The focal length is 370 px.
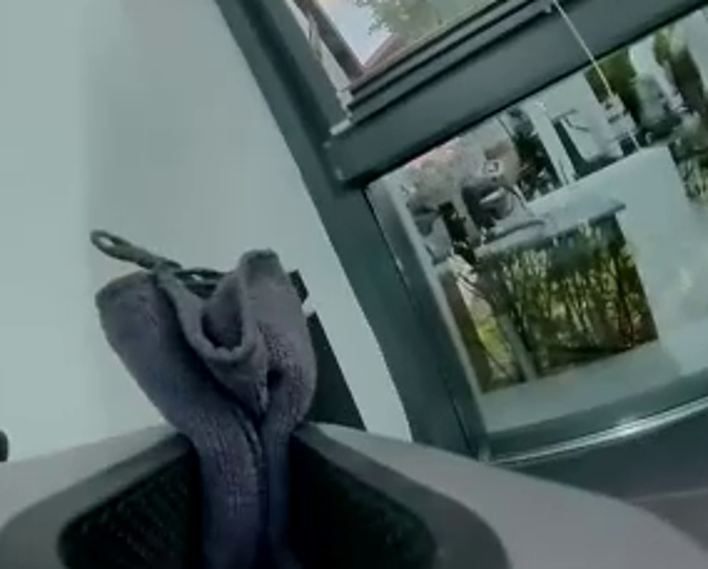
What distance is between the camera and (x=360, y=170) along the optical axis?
0.54 meters

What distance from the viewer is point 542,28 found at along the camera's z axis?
406mm

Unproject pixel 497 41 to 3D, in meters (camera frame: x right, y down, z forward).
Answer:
(0.197, -0.300, 0.428)

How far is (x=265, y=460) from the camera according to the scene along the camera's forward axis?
9.2 cm

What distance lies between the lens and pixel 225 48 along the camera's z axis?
455 millimetres

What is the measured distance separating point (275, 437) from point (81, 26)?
54.5cm

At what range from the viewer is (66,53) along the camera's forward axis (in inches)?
14.03

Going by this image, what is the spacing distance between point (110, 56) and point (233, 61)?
7.32 inches

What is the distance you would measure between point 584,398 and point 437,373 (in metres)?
0.27

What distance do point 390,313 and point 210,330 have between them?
476 millimetres

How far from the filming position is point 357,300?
0.52m

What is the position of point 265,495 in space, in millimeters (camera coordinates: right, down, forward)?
(-21, 56, 92)

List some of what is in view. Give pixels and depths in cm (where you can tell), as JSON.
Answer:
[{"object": "cloth", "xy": [213, 432], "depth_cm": 8.4}, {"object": "window", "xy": [589, 183]}]

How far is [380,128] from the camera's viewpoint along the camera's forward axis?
20.08 inches

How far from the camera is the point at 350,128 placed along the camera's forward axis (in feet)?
1.71

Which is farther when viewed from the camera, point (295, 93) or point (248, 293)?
point (295, 93)

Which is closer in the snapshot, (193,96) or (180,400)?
(180,400)

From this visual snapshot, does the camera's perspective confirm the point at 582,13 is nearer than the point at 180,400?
No
